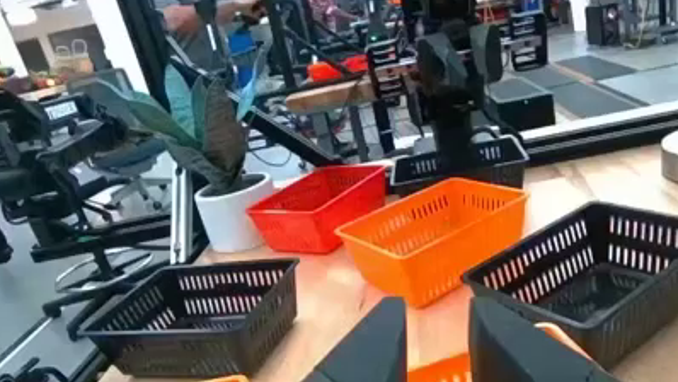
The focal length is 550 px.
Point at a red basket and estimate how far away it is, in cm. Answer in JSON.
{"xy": [298, 217], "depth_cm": 61.6}
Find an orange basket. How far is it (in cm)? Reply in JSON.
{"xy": [416, 256], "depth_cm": 46.1}
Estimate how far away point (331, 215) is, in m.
0.621
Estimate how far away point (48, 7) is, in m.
3.031
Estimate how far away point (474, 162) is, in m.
0.634
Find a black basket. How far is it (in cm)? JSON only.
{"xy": [188, 316], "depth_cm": 56.6}
